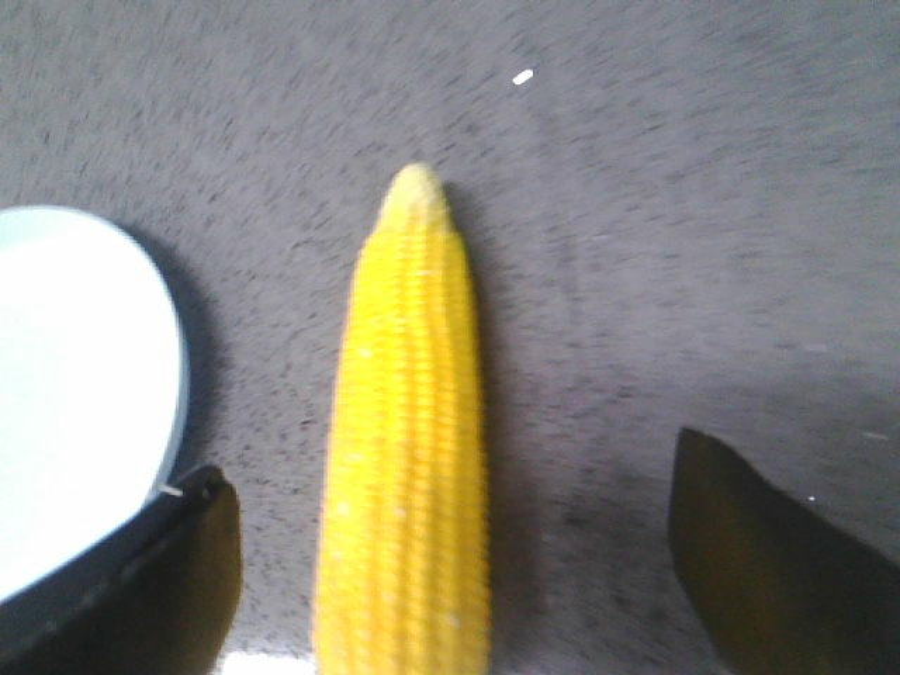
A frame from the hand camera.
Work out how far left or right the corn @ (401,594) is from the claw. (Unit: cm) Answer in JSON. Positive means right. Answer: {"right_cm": -1.5}
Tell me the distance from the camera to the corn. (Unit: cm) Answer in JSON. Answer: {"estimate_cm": 19.0}
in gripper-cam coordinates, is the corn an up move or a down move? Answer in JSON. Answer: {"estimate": "down"}
